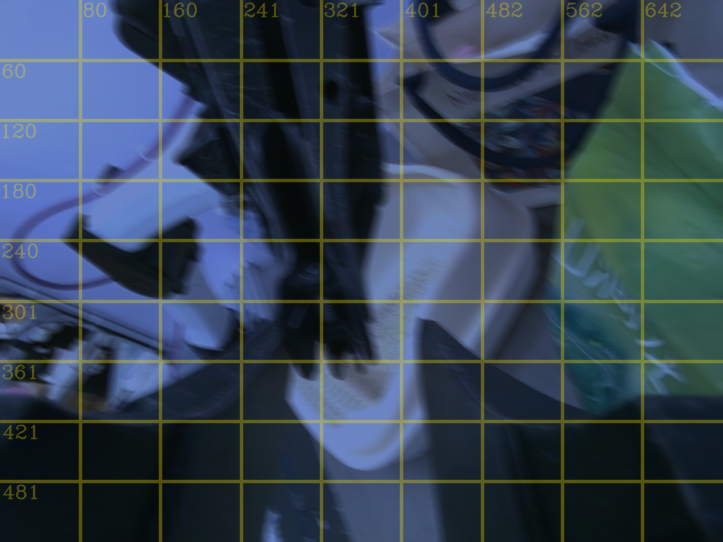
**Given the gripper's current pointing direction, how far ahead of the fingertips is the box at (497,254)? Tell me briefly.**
Around 223 millimeters to go.

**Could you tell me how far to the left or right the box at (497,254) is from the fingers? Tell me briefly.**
140 millimeters right to line up with the box at (497,254).

